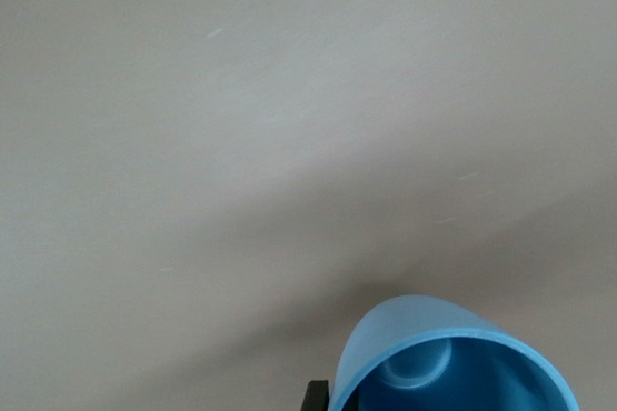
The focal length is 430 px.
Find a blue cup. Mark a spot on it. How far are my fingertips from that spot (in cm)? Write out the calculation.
Where the fingertips would meet: pixel (332, 406), depth ≈ 16.4 cm
Blue cup: pixel (436, 372), depth ≈ 24.2 cm
Ahead = object depth − fingertip depth = 24.2 − 16.4 = 7.8 cm
Right of the fingertips ≈ 5.4 cm
Down from the fingertips ≈ 1.1 cm
Straight-line distance = √(ahead² + right² + down²) = √(7.8² + 5.4² + 1.1²) = 9.6 cm
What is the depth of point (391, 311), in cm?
20.7
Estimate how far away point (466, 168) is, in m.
0.252
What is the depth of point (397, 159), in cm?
24.9
